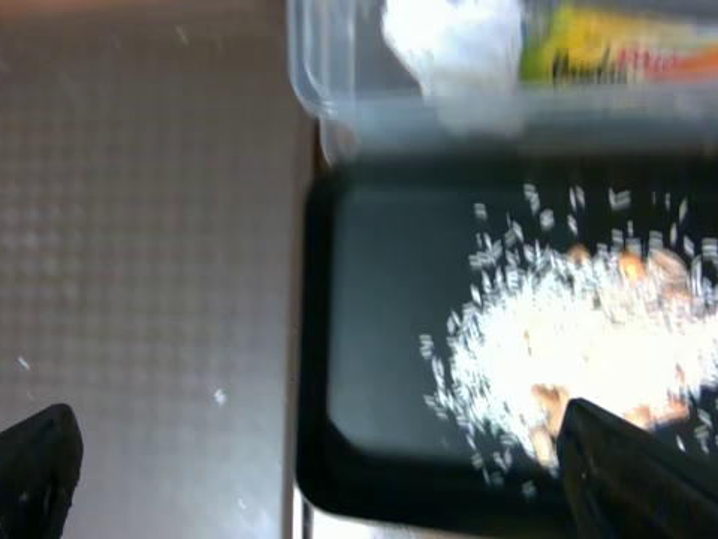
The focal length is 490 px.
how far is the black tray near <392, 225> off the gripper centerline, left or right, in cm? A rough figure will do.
5 cm to the right
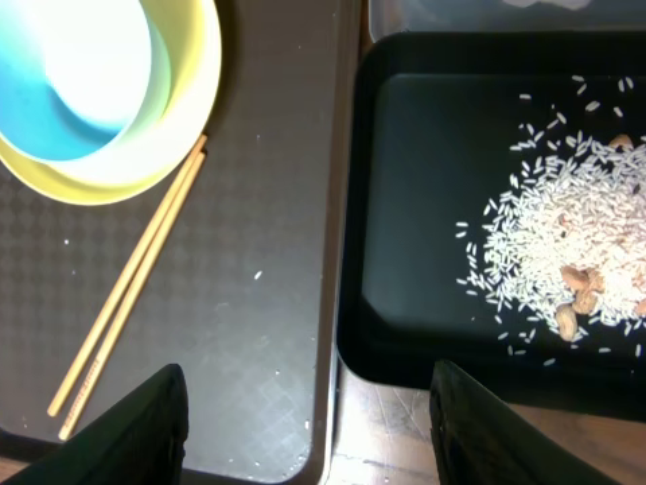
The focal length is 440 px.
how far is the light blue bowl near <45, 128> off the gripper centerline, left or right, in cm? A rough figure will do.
17 cm to the left
